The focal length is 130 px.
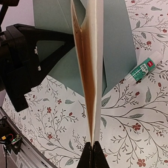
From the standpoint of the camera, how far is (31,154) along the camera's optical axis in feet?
1.156

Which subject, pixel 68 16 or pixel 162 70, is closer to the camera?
pixel 68 16

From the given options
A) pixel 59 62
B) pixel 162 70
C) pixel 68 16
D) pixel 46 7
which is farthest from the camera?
pixel 162 70

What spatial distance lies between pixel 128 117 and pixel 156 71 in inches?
4.39

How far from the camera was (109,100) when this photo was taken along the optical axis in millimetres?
272

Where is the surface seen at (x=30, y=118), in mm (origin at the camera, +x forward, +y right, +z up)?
(402, -185, -118)

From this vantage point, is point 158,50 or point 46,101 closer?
point 158,50

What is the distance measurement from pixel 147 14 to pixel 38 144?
48.8 cm

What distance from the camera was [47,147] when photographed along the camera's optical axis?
12.81 inches

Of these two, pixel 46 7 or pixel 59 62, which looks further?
pixel 59 62

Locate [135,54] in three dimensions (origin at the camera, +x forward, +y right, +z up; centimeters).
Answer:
(24.4, 10.5, 6.1)

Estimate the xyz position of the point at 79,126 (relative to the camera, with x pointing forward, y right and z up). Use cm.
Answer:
(29.2, -1.0, -10.0)

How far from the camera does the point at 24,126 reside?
16.03 inches

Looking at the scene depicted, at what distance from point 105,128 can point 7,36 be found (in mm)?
241

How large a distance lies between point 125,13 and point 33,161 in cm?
45.8

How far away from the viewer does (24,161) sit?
0.360 m

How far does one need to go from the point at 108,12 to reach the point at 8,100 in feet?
1.873

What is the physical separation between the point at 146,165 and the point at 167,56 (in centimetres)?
22.3

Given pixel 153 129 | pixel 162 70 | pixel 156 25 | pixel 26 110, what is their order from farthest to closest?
pixel 26 110 > pixel 156 25 > pixel 162 70 > pixel 153 129

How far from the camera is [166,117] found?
0.648 ft

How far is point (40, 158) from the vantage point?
328 millimetres

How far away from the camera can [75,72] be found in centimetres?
18.8

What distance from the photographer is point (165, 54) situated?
9.08 inches
